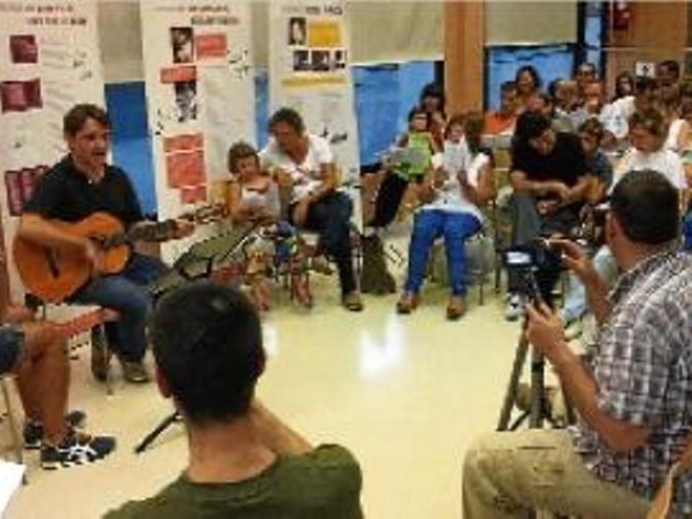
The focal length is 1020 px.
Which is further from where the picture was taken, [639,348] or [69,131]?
[69,131]

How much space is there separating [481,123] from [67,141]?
2.58 m

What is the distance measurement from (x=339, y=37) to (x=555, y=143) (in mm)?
1648

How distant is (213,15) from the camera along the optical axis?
226 inches

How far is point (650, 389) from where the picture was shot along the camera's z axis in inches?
85.5

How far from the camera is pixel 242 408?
4.98 feet

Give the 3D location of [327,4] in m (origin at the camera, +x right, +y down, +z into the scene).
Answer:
(-0.11, -1.60, 6.39)

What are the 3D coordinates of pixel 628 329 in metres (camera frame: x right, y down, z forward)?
(0.61, 0.15, 2.18)

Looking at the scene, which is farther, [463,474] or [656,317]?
[463,474]

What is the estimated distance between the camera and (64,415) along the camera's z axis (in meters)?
4.06

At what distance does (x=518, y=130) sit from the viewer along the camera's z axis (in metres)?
5.77

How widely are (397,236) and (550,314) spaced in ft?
15.8

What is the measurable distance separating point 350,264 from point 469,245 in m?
0.74

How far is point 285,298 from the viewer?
19.7 feet

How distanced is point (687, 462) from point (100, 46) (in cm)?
413

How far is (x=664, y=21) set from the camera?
1017cm

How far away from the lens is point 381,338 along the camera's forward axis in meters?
5.31

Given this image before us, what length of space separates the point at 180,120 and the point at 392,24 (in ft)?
8.49

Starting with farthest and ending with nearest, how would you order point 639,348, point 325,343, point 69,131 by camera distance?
point 325,343 > point 69,131 > point 639,348

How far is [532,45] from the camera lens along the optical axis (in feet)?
29.7

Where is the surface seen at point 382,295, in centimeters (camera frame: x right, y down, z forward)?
(22, 21, 606)

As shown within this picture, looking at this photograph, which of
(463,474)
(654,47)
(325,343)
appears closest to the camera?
(463,474)

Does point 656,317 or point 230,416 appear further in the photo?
point 656,317
